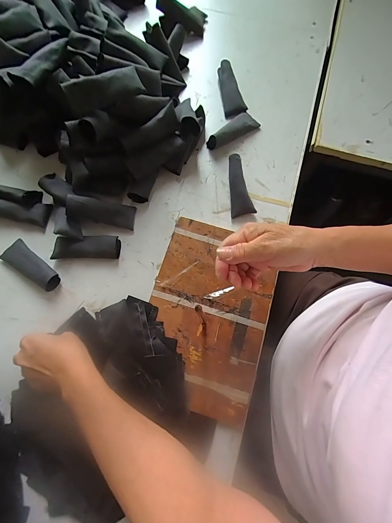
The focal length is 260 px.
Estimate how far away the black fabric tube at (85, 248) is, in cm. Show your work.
Edges: (54, 247), (121, 247)
Actual span: about 10.9 cm
Span in the image = 121 - 54 = 67 px
Distance from the camera = focal length * actual span / span in the image = 260 * 10.9 / 67 = 42.3 cm
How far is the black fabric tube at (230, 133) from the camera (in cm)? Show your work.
Edges: (206, 146), (257, 121)
Actual span: about 10.4 cm
Span in the image = sqrt((257 - 206)^2 + (146 - 121)^2) = 57 px
Distance from the camera = focal length * actual span / span in the image = 260 * 10.4 / 57 = 47.4 cm
